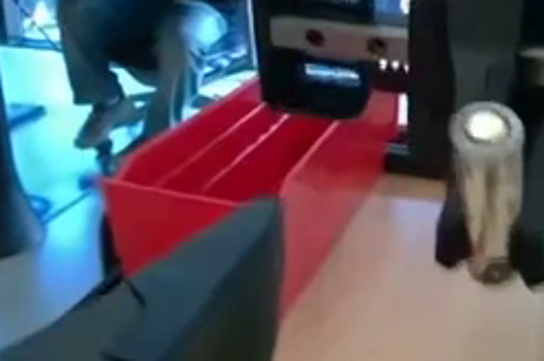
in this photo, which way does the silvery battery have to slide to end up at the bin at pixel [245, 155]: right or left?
left
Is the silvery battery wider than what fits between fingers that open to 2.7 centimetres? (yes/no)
no
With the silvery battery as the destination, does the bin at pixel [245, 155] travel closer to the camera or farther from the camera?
closer
